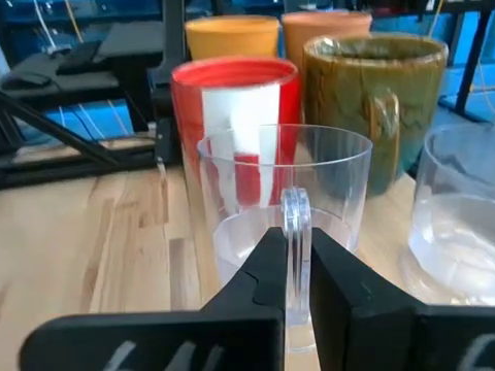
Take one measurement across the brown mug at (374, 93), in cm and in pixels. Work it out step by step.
Actual size ≈ 13.5 cm
Edge pixels: (371, 195), (376, 33)
Apparent size = √((376 - 371)² + (195 - 33)²) = 162 px
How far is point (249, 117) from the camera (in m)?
0.198
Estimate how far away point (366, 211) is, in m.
0.262
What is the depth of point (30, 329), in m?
0.352
